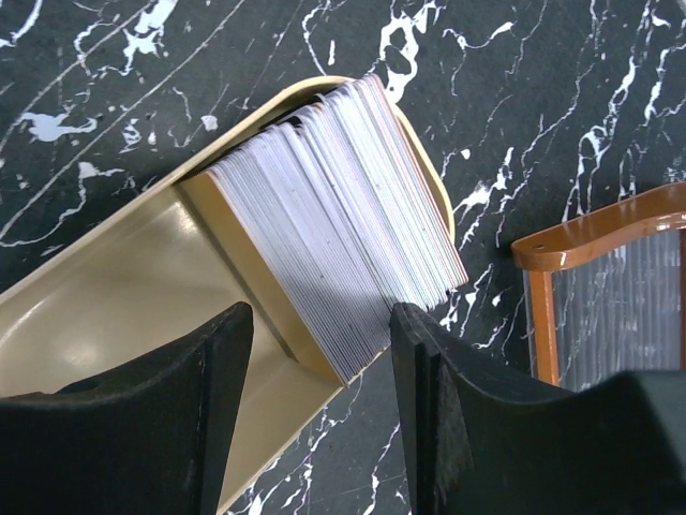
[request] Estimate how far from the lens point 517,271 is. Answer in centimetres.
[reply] It's about 26.2 cm away.
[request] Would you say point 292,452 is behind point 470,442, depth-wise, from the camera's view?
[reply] yes
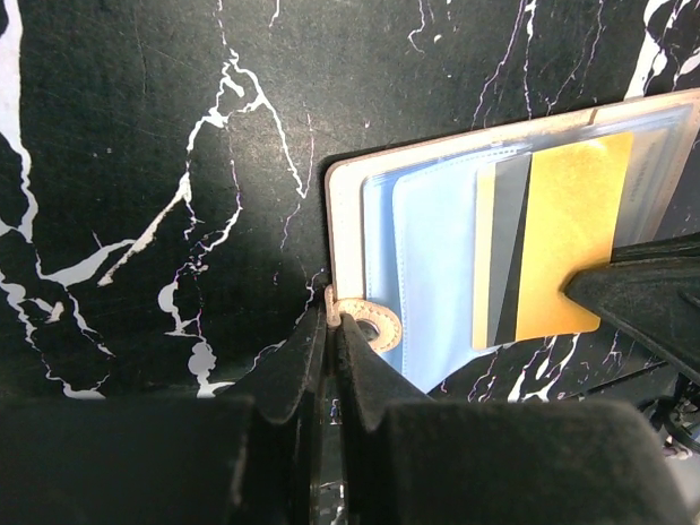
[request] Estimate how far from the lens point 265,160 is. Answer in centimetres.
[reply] It's about 11.5 cm away.
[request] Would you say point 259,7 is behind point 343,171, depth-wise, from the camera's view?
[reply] no
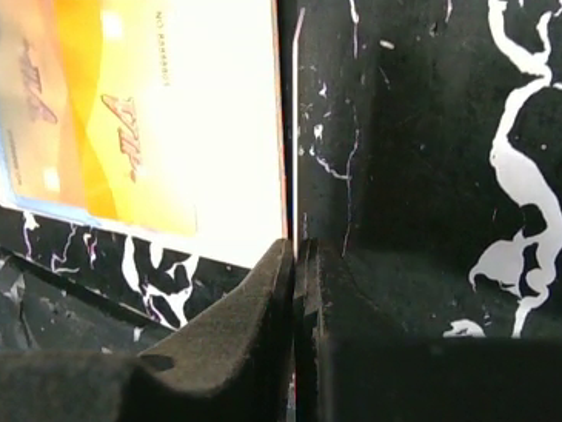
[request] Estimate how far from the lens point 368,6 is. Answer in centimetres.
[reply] It's about 16.8 cm away.
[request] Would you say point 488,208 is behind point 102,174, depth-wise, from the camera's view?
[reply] no
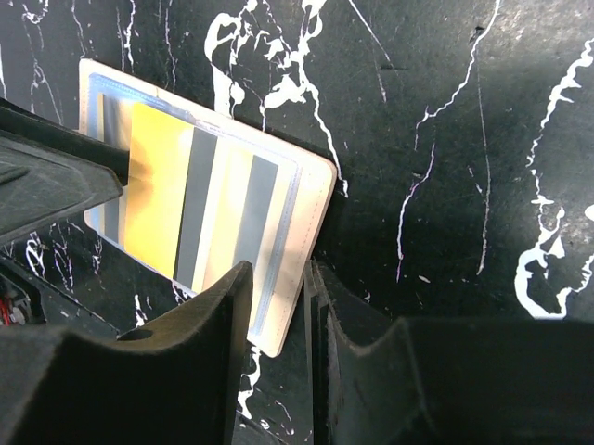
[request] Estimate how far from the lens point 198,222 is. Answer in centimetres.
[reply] It's about 17.9 cm away.
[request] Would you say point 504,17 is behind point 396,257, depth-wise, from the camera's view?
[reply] no
